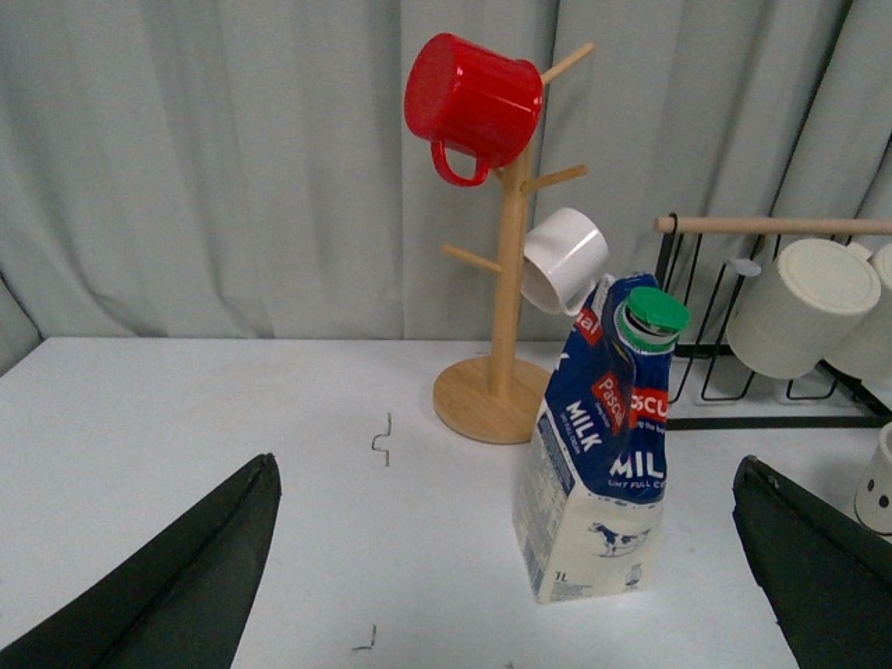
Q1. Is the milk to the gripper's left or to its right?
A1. right

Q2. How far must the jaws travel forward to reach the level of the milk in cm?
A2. 16.0 cm

